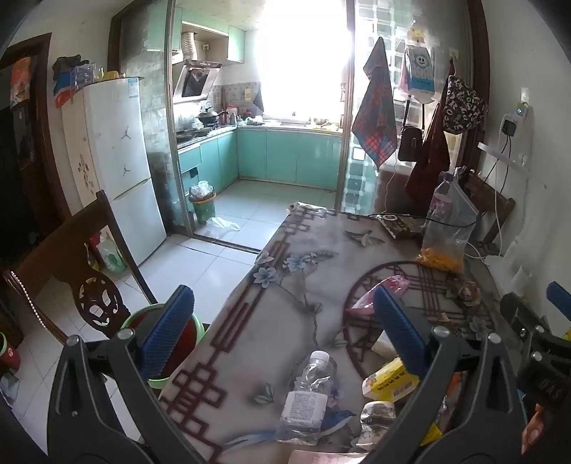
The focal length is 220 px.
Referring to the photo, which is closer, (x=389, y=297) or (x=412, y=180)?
(x=389, y=297)

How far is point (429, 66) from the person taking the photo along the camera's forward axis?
0.652 m

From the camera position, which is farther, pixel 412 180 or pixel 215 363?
pixel 412 180

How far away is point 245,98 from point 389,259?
10.478 feet

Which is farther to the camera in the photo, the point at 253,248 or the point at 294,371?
the point at 253,248

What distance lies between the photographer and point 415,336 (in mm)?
70

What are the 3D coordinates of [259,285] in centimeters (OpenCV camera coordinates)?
(-5.6, 14.2, 49.2)

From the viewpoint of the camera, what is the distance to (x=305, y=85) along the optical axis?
2553mm

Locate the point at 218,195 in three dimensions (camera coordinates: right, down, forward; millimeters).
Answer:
(-805, -350, 2610)

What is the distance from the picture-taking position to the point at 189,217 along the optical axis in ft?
6.081

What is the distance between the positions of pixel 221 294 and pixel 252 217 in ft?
3.246

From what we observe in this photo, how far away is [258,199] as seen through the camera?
2.531 metres

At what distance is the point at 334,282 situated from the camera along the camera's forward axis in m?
0.500

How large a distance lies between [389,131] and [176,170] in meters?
1.519

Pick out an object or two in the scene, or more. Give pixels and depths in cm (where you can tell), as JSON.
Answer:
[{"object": "fridge", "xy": [121, 157], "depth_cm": 117.8}, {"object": "bottle", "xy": [307, 396], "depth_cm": 23.4}, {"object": "wooden chair", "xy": [82, 257]}]

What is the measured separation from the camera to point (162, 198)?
1.784 meters

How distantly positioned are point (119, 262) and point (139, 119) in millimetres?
1133

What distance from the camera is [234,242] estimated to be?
1.834m
